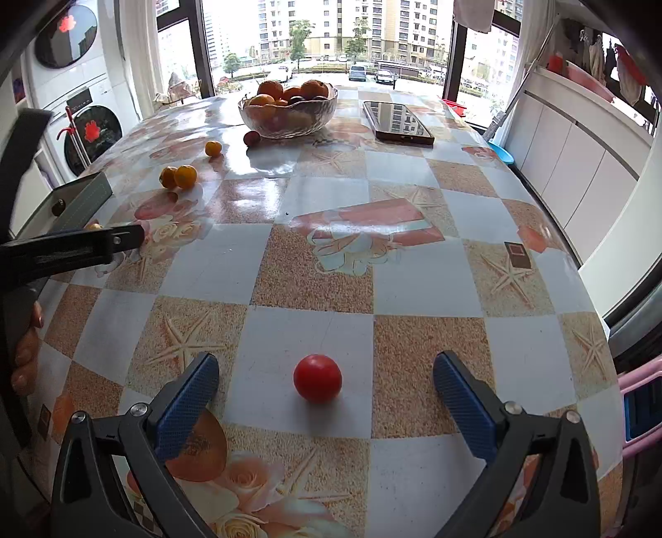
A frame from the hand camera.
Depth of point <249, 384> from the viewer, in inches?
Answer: 4.2 inches
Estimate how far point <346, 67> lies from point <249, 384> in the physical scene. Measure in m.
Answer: 4.134 meters
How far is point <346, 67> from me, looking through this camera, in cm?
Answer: 271.2 centimeters
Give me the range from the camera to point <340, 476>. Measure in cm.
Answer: 8.3 centimeters
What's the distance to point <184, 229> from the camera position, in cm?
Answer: 17.2 centimeters
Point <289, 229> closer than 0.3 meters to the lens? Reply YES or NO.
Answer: YES
